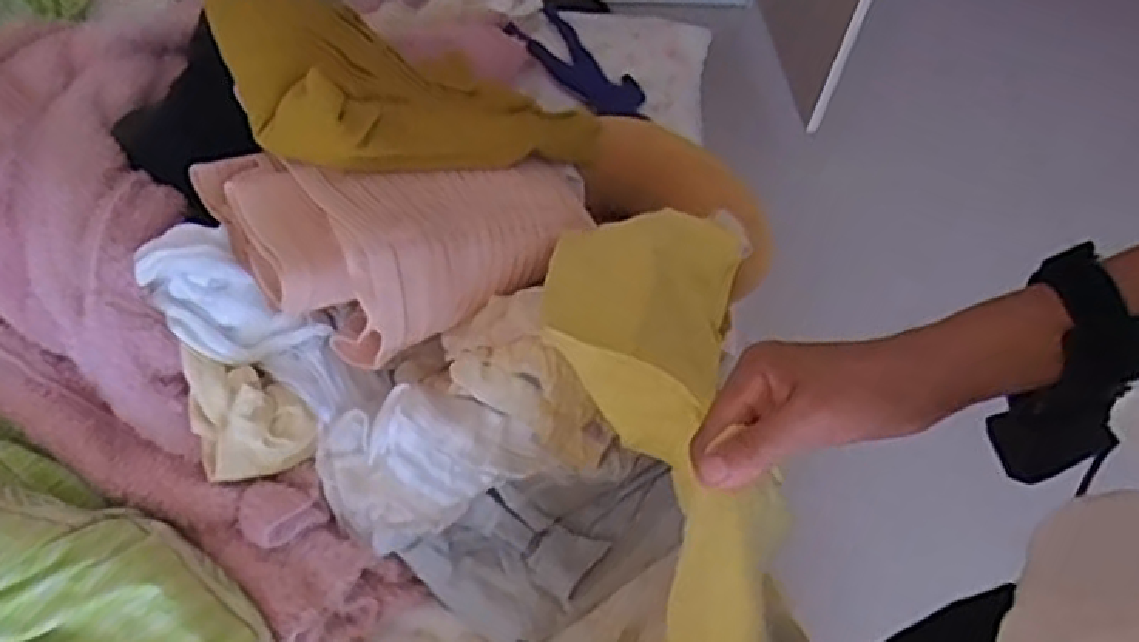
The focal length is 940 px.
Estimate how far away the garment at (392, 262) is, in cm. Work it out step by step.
Edges: (211, 213), (594, 223)
Actual span ≈ 29.7 cm
Apparent span = √((594 − 211)² + (223 − 213)²) = 383 px
Depth = focal length × actual span ÷ apparent span = 940 × 29.7 ÷ 383 = 72.9 cm
